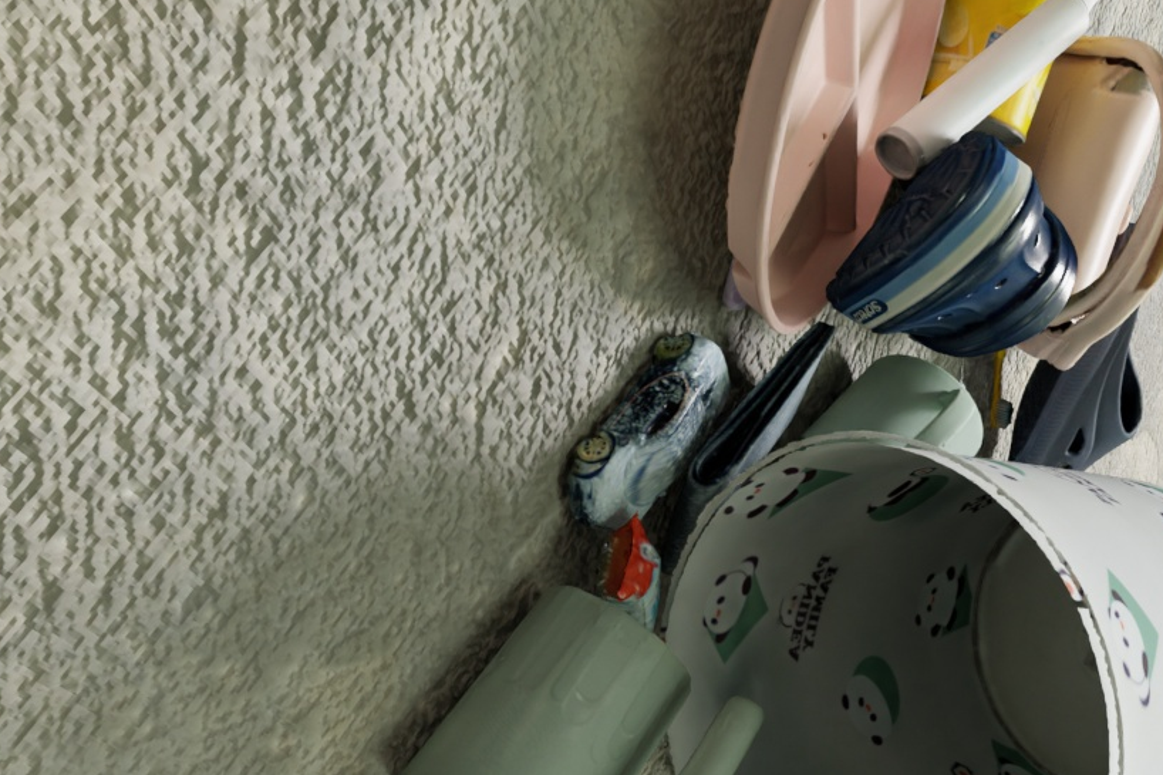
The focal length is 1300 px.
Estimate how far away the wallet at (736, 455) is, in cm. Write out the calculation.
Edges: (834, 330), (659, 545)
True size ≈ 13.7 cm
Apparent size = sqrt((834 - 659)^2 + (545 - 330)^2) = 277 px
Distance = focal length * true size / apparent size = 1300 * 13.7 / 277 = 64.3 cm
